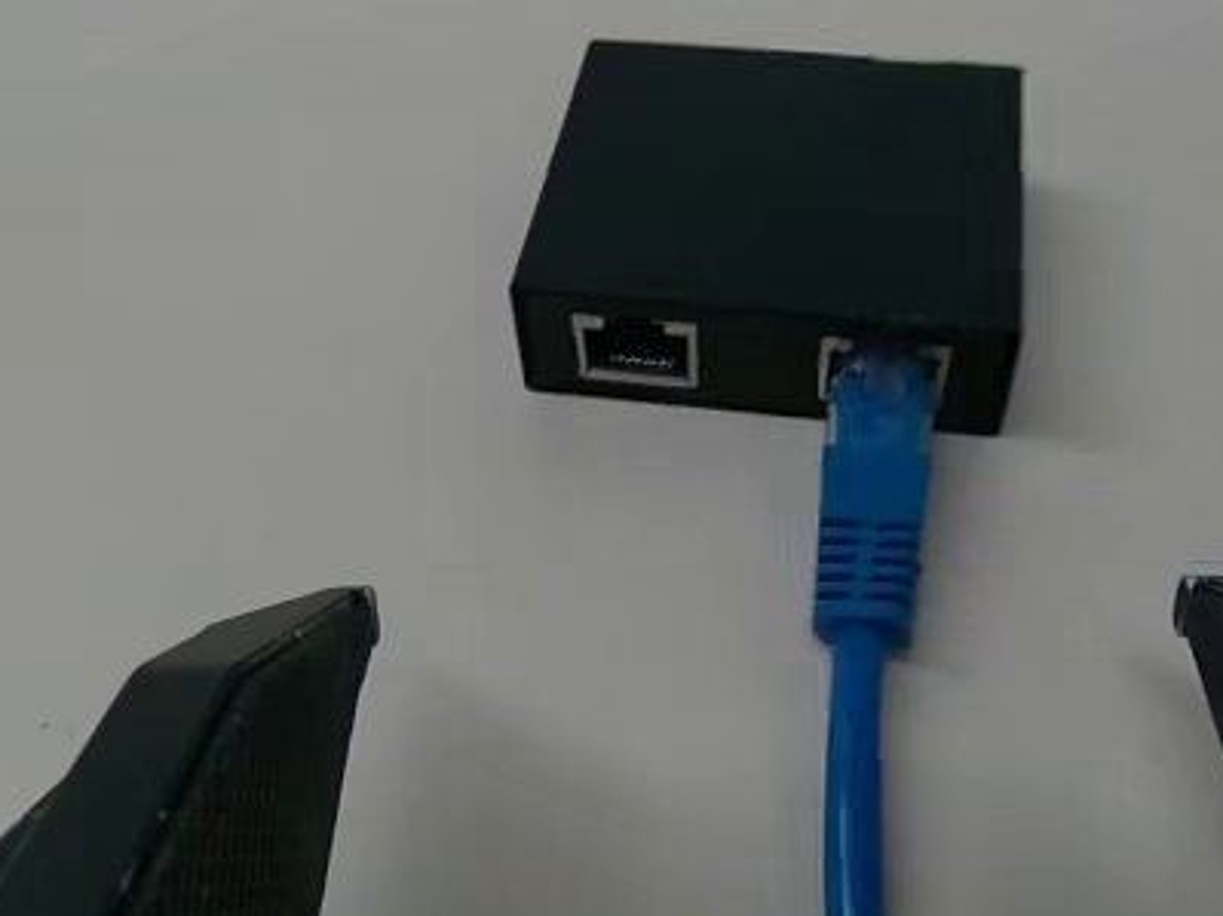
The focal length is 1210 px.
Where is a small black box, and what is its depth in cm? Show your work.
Location: (755, 209)
Endpoints: (537, 213), (1020, 253)
Apparent size = sqrt((1020 - 537)**2 + (253 - 213)**2) = 485 px
Physical size ~ 5.4 cm
Depth = focal length * physical size / apparent size = 1210 * 5.4 / 485 = 13.5 cm
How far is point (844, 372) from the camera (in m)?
0.13
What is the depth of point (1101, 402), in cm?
14.3
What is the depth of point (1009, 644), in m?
0.13
